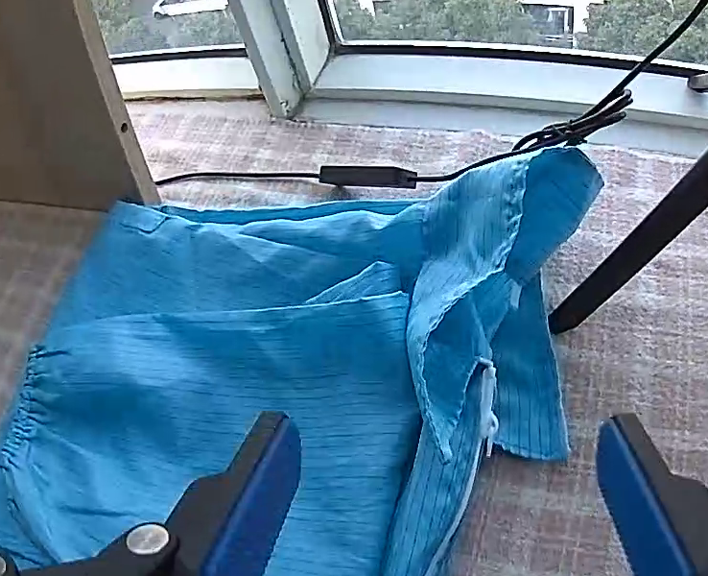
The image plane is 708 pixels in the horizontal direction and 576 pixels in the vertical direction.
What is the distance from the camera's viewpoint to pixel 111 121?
1.217ft

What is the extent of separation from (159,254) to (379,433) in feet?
0.62

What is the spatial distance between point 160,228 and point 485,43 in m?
0.27

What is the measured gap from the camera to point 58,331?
328 mm

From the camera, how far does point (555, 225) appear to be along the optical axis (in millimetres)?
264

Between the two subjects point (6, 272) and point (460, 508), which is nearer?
point (460, 508)

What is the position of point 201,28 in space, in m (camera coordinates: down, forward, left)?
(-0.228, 0.481, 0.143)

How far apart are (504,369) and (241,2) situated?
0.28 m

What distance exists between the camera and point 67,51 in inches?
13.38

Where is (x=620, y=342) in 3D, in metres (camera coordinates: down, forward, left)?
(0.030, 0.291, -0.141)

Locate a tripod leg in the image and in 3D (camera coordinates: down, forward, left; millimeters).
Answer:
(654,242), at (-22, 260, -145)

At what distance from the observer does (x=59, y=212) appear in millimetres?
461

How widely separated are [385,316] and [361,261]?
0.156 feet

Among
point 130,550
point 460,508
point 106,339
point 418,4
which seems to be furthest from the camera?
point 418,4

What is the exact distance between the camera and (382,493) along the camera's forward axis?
0.816 ft

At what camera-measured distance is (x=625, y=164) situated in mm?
354

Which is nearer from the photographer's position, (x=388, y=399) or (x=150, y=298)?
(x=388, y=399)

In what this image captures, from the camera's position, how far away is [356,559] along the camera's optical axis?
0.24 m
